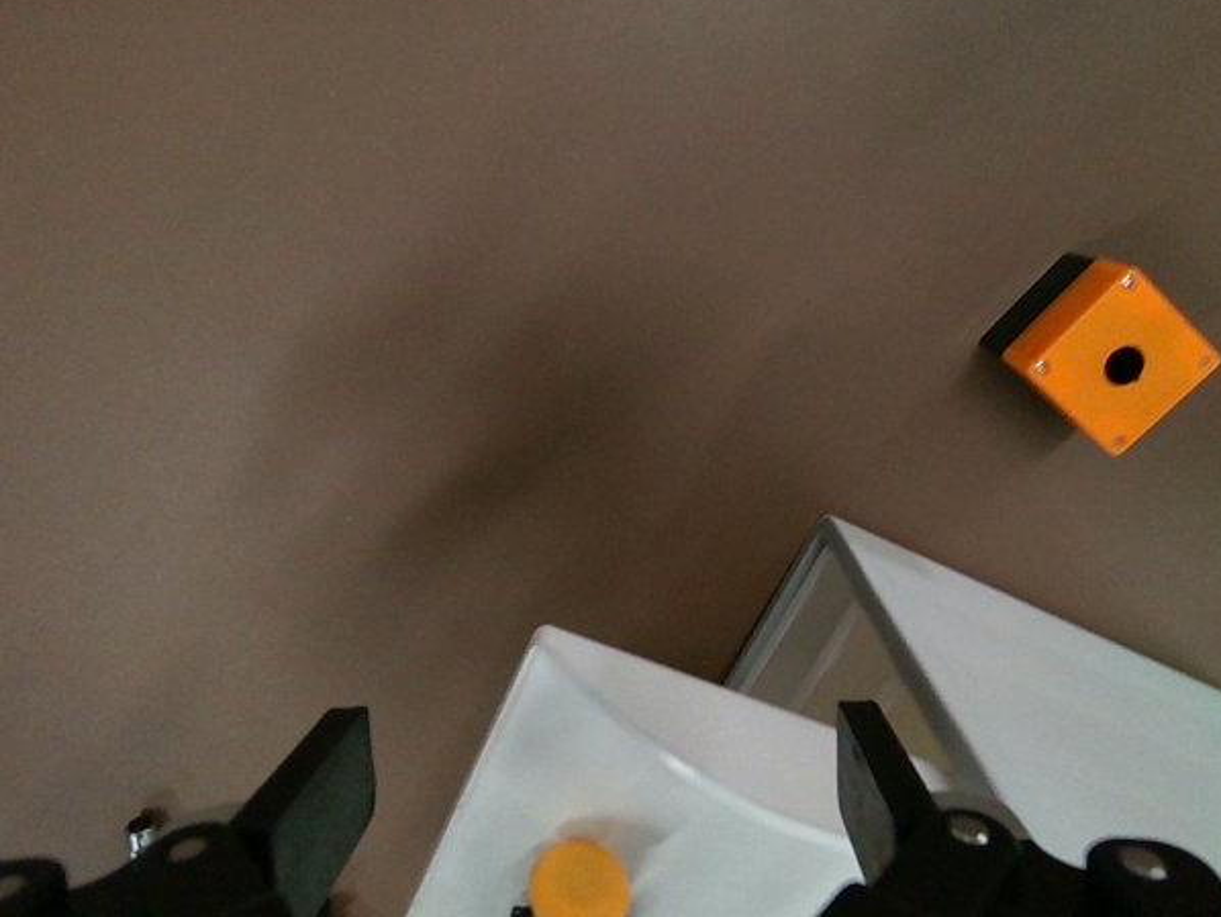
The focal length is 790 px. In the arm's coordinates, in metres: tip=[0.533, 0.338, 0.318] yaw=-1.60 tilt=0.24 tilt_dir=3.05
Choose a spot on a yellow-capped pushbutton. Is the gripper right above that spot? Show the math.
Yellow-capped pushbutton: pixel (578, 877)
Where the gripper would land: (641, 342)
Offset right in the image ≈ -0.020 m
Offset up in the image ≈ -0.143 m
Image right, in the arm's axes = (cos(yaw), sin(yaw)) = (cos(-1.60), sin(-1.60)) = (-0.029, -1.000)
Image up, in the arm's axes = (-sin(yaw), cos(yaw)) = (1.000, -0.029)
Move = offset right × image right + offset up × image up = -0.020 × (-0.029, -1.000) + (-0.143) × (1.000, -0.029) = (-0.142, 0.024) m
Goal = tip + move = (0.533, 0.338) + (-0.142, 0.024) = (0.391, 0.362) m
Distance to move = √((-0.142)² + 0.024²) = 0.144 m
Lined up (within 0.02 m)? 0.144 ≥ 0.02, so no
